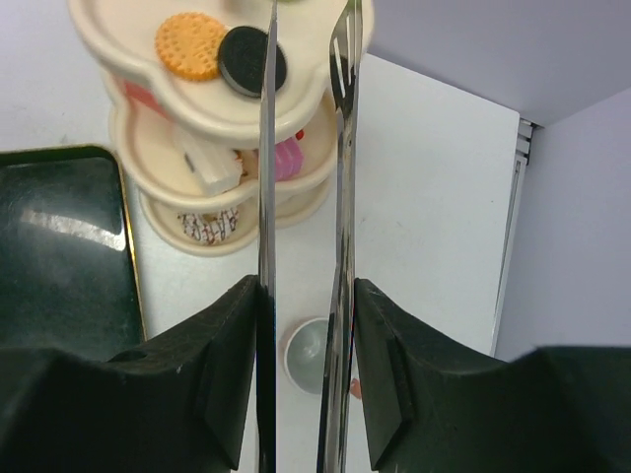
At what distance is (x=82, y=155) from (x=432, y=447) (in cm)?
50.5

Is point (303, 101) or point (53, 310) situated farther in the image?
point (53, 310)

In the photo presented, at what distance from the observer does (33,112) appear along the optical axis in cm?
45.2

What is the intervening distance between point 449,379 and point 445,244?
558mm

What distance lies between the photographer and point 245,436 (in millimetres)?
470

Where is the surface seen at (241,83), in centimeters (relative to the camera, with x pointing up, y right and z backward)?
(9.6, -4.6, -24.4)

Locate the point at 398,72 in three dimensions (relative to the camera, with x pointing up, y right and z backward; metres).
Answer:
(0.249, 0.130, -0.591)

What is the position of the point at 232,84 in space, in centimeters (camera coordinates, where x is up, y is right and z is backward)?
(9.6, -5.2, -24.5)

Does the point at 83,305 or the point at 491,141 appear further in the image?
the point at 491,141

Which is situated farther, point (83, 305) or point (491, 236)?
point (491, 236)

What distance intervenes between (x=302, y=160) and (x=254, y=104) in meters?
0.10

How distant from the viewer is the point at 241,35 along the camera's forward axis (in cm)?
24.8

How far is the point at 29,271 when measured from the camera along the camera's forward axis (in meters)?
0.43

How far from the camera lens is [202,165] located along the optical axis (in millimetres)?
326

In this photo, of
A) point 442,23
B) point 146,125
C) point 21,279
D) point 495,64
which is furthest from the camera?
point 495,64

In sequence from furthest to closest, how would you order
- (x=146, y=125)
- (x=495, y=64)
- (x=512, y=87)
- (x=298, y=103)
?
(x=512, y=87) → (x=495, y=64) → (x=146, y=125) → (x=298, y=103)

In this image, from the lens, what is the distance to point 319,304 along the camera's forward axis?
0.51m

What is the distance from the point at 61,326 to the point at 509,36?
65.1 centimetres

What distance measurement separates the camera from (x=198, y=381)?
2.63 inches

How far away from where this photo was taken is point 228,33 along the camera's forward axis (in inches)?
9.64

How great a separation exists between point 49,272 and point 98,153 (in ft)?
0.48

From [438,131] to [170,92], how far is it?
1.515 ft

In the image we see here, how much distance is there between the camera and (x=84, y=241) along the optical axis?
448 mm
